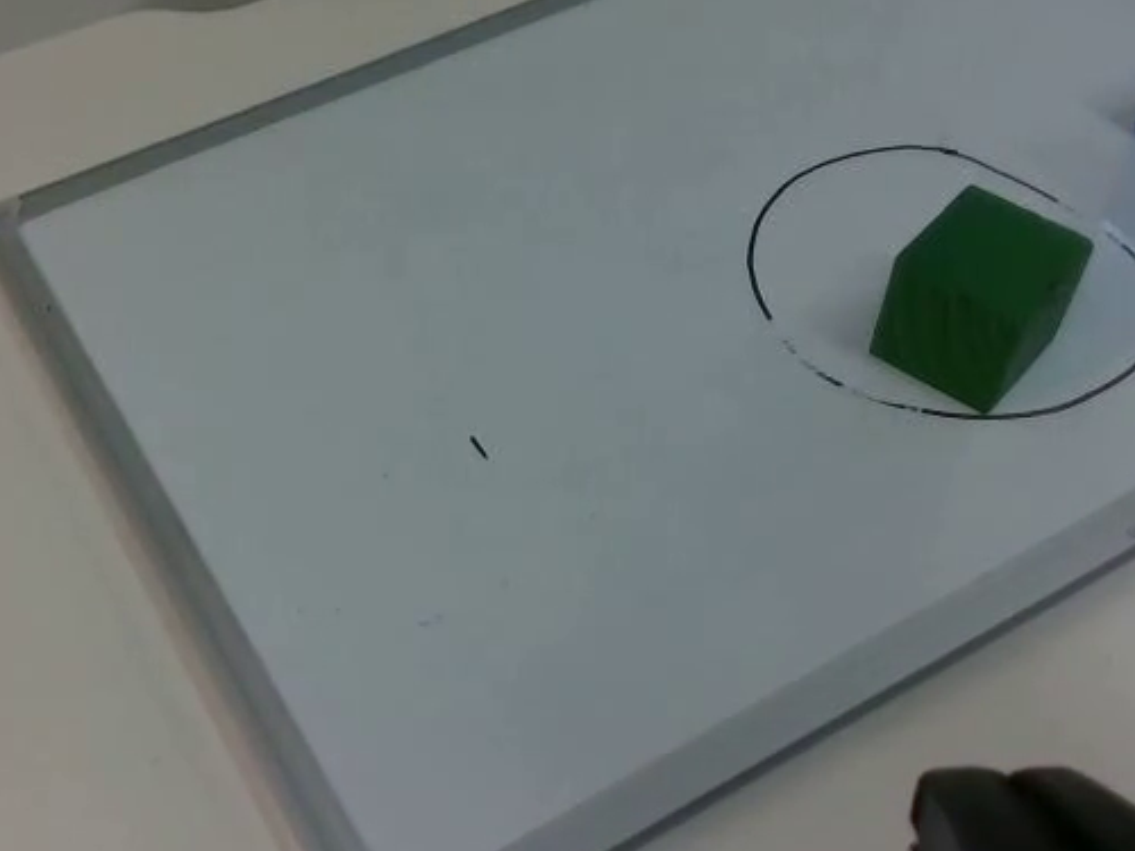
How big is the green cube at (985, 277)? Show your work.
Physical size ≈ 6.9 cm
Edges: (930, 387), (1021, 206)
Apparent size = √((1021 − 930)² + (387 − 206)²) = 203 px
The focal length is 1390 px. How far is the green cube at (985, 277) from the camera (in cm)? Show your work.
Distance = focal length × physical size / apparent size = 1390 × 6.9 / 203 = 47.2 cm
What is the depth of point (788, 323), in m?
0.536
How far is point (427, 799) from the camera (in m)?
0.417
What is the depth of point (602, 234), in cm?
57.5
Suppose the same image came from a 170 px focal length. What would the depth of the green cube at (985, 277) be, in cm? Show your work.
Distance = focal length × physical size / apparent size = 170 × 6.9 / 203 = 5.8 cm
